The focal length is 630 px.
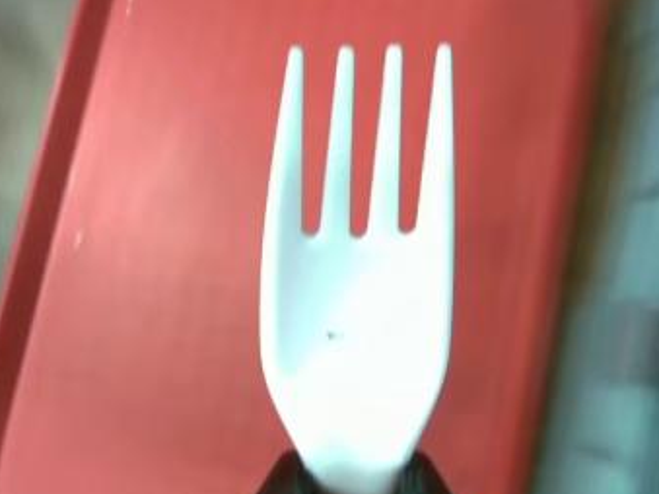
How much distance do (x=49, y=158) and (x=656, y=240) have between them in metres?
0.339

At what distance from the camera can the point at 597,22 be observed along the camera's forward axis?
0.352 metres

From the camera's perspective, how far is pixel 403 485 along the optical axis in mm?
80

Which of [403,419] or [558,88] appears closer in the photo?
[403,419]

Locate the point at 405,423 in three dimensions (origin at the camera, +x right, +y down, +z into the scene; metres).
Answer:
(0.010, 0.024, 0.086)

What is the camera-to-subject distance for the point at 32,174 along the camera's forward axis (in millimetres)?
390

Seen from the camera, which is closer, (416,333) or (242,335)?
(416,333)

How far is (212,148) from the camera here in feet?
1.244

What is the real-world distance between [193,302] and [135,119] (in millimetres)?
120

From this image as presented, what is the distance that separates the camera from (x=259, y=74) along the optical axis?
0.381 metres

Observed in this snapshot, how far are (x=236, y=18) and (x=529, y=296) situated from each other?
0.241m

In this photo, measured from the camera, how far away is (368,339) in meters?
0.089

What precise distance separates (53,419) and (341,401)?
339 mm

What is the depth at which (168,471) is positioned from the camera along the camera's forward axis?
1.167 ft

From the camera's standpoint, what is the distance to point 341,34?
0.376 meters

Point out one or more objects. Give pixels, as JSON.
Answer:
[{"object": "white plastic fork", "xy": [360, 271]}]

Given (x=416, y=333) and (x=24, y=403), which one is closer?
(x=416, y=333)

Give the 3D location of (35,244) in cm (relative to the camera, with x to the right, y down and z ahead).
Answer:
(-17.8, -0.2, 38.9)
